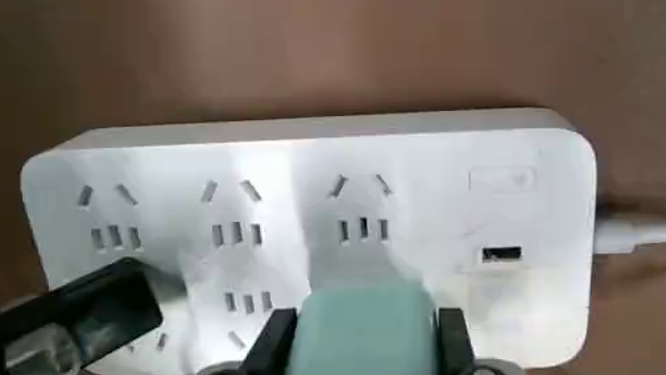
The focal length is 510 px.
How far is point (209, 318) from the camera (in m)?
0.175
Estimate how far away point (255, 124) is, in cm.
17.2
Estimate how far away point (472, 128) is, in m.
0.156
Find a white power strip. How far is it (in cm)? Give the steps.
Pixel: (252, 214)
Opposite edges: (39, 249), (592, 236)
Size in pixels = √((592 - 39)² + (249 - 236)²) = 553 px
Actual size ≈ 18.2 cm
Distance from the camera = focal length × actual size / size in pixels = 510 × 18.2 / 553 = 16.8 cm
